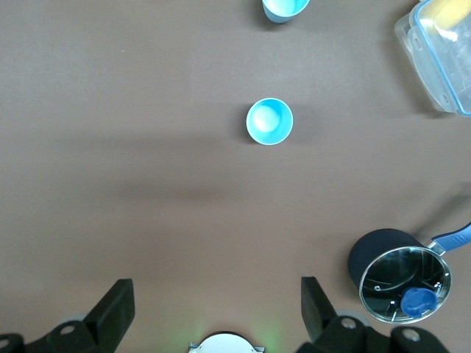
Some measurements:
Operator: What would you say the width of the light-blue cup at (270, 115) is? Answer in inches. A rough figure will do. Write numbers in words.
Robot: three inches
